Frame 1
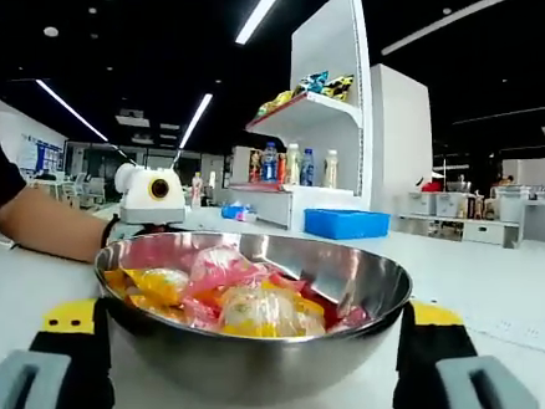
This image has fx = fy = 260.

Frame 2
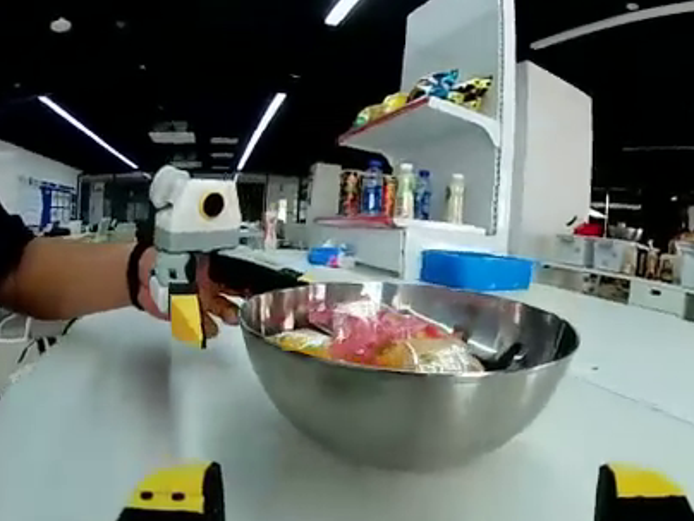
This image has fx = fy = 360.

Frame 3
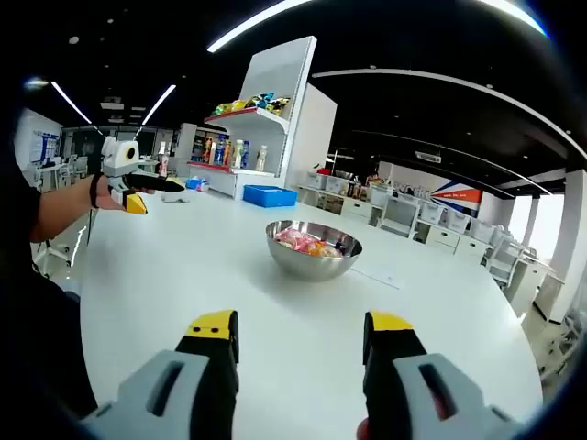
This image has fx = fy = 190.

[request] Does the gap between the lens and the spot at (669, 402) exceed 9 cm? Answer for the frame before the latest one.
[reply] Yes
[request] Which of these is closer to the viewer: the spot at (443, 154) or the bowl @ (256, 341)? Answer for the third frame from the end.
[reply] The bowl @ (256, 341)
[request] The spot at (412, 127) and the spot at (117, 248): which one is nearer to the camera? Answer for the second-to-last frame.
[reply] The spot at (117, 248)
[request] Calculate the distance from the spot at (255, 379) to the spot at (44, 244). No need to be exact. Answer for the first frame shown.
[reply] 42 cm
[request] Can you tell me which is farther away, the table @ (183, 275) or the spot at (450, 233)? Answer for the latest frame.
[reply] The spot at (450, 233)
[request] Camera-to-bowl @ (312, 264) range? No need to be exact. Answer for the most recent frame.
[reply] 32 cm
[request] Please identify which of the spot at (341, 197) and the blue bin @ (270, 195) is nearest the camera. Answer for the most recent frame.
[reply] The blue bin @ (270, 195)
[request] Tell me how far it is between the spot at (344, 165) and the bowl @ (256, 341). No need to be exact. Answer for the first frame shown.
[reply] 115 cm
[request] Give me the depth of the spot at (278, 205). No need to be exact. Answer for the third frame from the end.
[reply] 104 cm
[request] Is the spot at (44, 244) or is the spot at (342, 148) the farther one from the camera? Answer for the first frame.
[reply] The spot at (342, 148)
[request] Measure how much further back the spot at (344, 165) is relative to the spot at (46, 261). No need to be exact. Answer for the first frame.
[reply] 87 cm
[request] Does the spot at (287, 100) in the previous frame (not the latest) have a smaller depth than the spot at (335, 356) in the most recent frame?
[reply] No
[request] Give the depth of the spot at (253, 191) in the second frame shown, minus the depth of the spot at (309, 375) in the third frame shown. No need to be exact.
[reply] 595 cm
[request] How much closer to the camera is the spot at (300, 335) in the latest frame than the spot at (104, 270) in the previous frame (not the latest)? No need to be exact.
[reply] 8 cm
